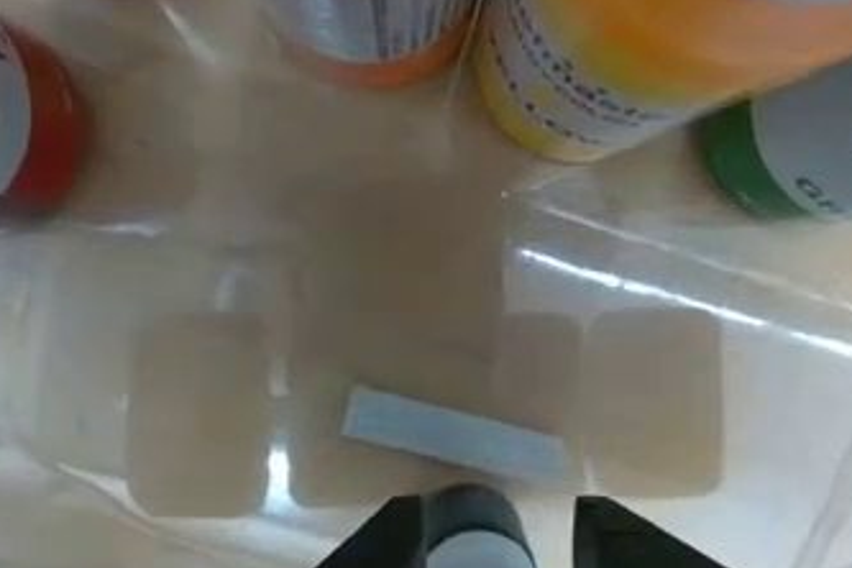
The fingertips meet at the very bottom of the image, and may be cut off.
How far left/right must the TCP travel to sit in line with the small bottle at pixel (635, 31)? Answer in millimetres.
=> 6 mm right
